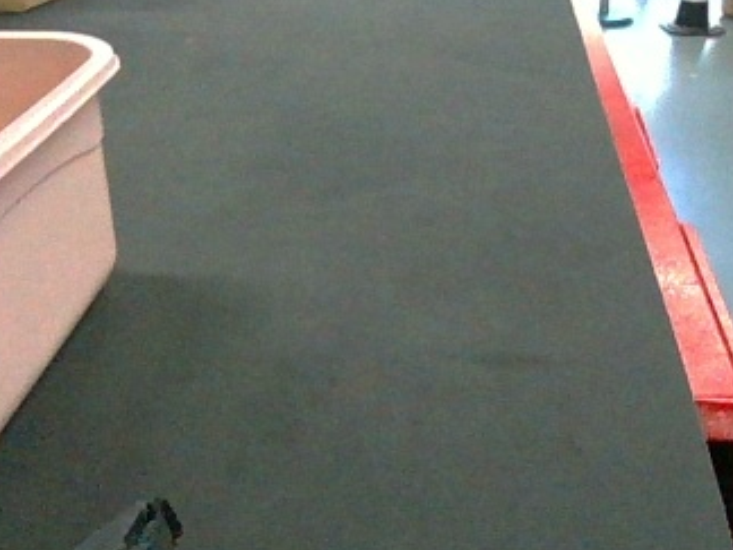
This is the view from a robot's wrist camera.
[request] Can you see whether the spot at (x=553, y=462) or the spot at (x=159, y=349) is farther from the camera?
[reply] It would be the spot at (x=159, y=349).
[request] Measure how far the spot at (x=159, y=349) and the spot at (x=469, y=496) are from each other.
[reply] My estimate is 21.6 centimetres.
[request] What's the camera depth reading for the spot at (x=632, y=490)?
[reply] Its depth is about 41.4 centimetres.
